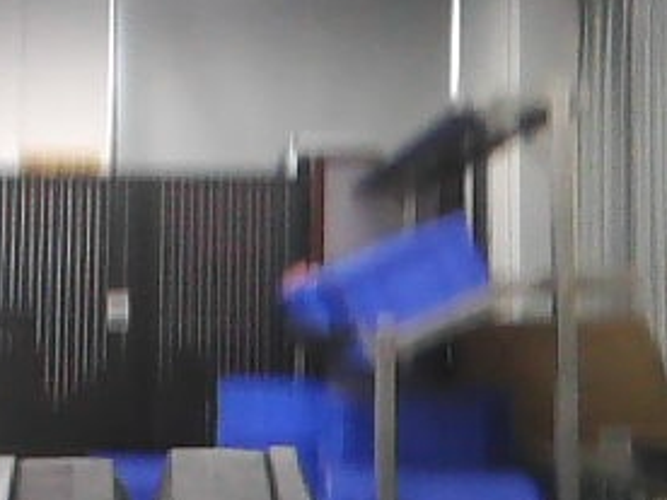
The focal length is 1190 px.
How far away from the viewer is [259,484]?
0.354 ft

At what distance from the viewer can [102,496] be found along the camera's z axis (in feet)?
0.346

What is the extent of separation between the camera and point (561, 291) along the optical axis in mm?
2711

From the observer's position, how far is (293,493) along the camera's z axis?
0.113 m
